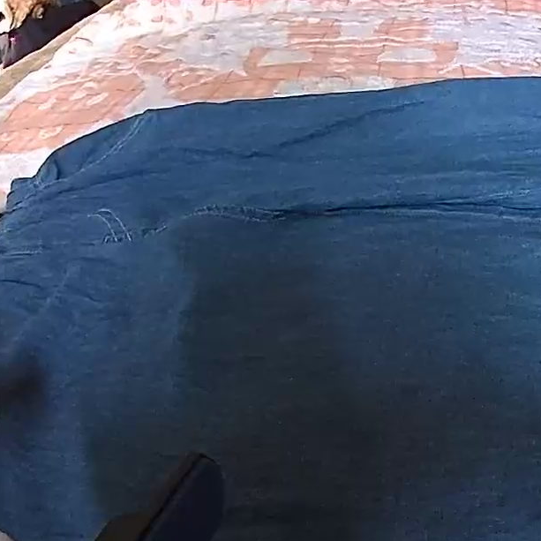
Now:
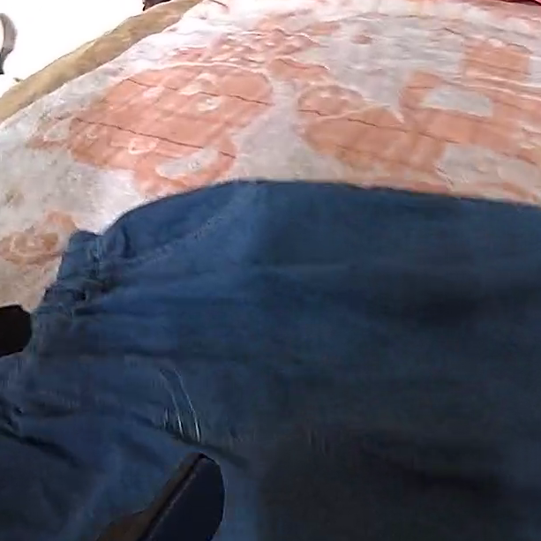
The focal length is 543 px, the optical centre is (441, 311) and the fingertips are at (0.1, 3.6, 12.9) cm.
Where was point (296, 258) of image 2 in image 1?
[184, 136]
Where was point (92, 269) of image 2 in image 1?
[34, 191]
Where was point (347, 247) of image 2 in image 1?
[219, 127]
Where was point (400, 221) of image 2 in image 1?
[254, 113]
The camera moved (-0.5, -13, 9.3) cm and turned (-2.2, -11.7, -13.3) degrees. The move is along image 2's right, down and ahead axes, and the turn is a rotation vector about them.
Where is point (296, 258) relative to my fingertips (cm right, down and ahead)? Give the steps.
Match in image 1: (184, 136)
Lens distortion: too large to triangulate
Depth: about 25.1 cm
Right of the camera: about -6.9 cm
Down from the camera: about -2.5 cm
From the fingertips = (right, down, depth) - fingertips = (-6.9, -2.5, 25.1) - (0.1, 3.6, 12.9) = (-7.0, -6.1, 12.2) cm
Between the fingers? no
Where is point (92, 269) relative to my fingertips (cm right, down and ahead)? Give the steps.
Match in image 1: (34, 191)
Lens distortion: too large to triangulate
Depth: about 24.7 cm
Right of the camera: about -18.8 cm
Down from the camera: about -2.2 cm
From the fingertips = (right, down, depth) - fingertips = (-18.8, -2.2, 24.7) - (0.1, 3.6, 12.9) = (-18.9, -5.8, 11.8) cm
Between the fingers? no
